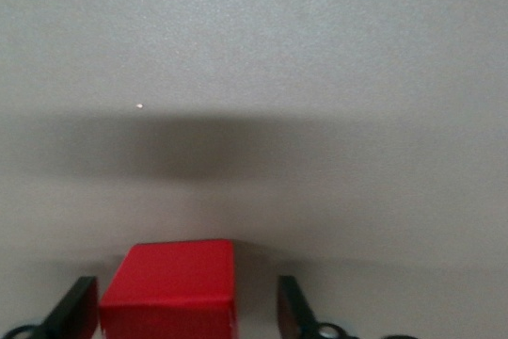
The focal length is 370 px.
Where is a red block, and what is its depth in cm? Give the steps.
Pixel: (169, 298)
Endpoints: (100, 312), (235, 306)
Span in the image = √((235 − 100)² + (312 − 306)²) = 135 px
True span ≈ 4.9 cm
Distance from the camera = focal length × true span ÷ span in the image = 370 × 4.9 ÷ 135 = 13.4 cm
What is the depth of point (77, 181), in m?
0.169
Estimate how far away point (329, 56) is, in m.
0.156
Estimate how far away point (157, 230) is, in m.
0.173
